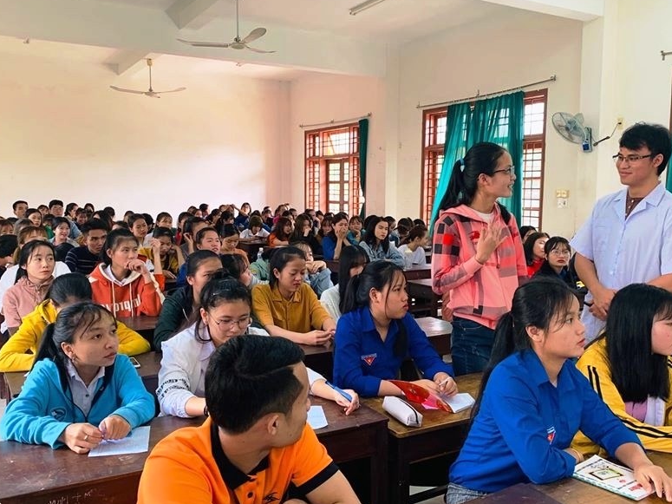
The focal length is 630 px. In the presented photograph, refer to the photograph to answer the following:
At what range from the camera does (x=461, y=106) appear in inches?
326

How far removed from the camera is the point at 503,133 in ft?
25.3

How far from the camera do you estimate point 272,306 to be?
10.6ft

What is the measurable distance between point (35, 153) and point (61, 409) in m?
10.3

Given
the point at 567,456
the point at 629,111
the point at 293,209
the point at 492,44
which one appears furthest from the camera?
the point at 293,209

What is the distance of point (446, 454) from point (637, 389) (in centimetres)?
64

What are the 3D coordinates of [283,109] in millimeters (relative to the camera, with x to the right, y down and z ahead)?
(-1079, -2951, 13178)

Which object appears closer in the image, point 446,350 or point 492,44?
point 446,350

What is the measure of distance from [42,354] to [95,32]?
6.43 metres

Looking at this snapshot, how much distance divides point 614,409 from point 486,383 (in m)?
0.41

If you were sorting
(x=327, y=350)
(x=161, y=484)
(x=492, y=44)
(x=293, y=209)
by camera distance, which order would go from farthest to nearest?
(x=293, y=209) → (x=492, y=44) → (x=327, y=350) → (x=161, y=484)

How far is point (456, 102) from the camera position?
8395 millimetres

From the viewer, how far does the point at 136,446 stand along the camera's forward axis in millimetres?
1697

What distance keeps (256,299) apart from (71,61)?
962cm

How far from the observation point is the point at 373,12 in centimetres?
783

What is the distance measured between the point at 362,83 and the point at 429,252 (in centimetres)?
419

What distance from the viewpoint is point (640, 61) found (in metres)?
6.12

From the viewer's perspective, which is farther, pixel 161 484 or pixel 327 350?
pixel 327 350

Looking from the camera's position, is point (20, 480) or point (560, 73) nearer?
point (20, 480)

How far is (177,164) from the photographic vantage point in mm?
12201

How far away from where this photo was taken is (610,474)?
1.46m

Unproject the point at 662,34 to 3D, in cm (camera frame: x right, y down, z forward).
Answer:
(308, -205, 592)

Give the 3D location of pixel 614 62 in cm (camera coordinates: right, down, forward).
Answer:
(278, -189, 627)
